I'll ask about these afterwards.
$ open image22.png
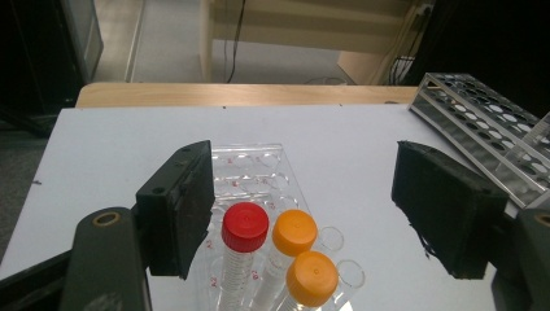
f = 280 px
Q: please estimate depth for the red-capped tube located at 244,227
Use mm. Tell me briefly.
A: Approximately 123 mm.
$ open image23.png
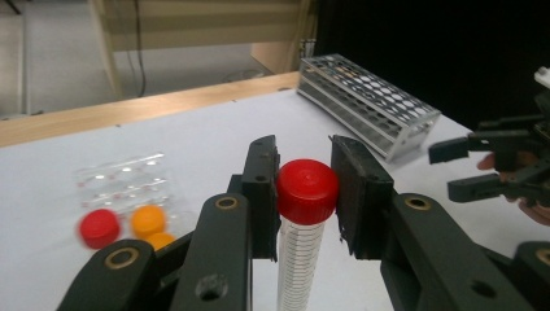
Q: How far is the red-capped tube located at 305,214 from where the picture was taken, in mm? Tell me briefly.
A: 93 mm.
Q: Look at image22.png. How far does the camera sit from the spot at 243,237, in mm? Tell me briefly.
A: Somewhere near 120 mm.
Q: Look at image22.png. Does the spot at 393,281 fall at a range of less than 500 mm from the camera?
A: Yes.
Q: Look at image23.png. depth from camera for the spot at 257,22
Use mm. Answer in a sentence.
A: That's 1644 mm.
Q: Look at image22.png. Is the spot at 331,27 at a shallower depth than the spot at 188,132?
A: No.
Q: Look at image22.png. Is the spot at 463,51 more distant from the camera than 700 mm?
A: Yes.
